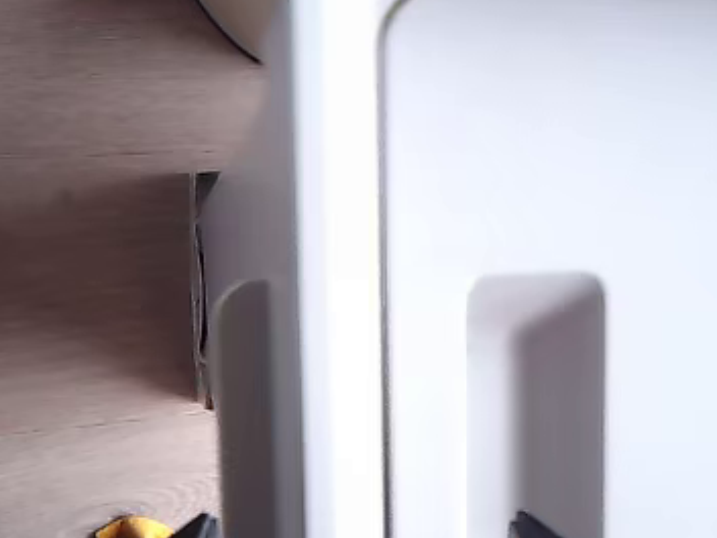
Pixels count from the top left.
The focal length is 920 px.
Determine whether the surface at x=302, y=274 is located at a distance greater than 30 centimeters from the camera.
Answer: no
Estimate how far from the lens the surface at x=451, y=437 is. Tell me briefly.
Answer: I'd say 19 centimeters.
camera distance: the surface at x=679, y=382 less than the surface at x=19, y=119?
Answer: yes
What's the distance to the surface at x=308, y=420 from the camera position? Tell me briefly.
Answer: Somewhere near 17 centimeters.
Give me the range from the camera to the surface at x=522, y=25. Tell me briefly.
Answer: Close to 19 centimeters.
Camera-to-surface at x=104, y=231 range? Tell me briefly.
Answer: Depth: 82 centimeters.
